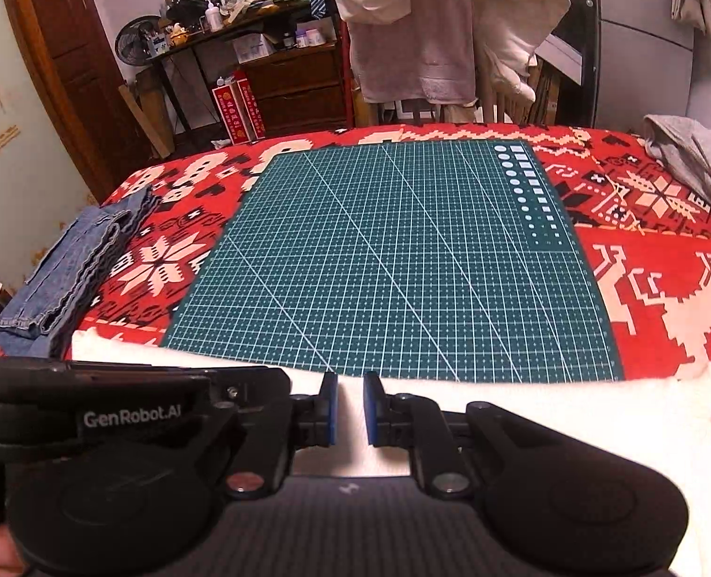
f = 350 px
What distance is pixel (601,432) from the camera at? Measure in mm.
That's 121 millimetres.
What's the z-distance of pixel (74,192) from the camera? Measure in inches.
Pixel (74,192) sits about 47.4 inches away.
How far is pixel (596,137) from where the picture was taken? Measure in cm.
It's about 33.1 centimetres away.
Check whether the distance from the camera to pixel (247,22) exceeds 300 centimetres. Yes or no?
No
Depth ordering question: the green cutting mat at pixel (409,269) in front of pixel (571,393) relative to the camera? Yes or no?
No
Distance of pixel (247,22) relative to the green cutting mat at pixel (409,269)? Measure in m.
It comes to 1.679 metres.
